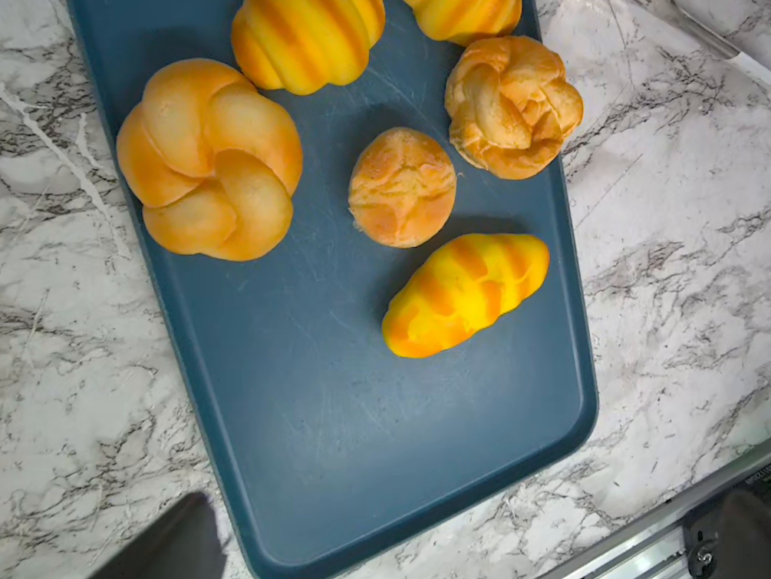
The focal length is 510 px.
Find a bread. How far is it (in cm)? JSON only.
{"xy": [208, 145], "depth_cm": 25.7}
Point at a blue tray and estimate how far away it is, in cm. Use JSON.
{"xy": [357, 442], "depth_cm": 34.5}
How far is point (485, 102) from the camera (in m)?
0.301
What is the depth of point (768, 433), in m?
0.522
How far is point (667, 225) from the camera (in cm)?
43.9
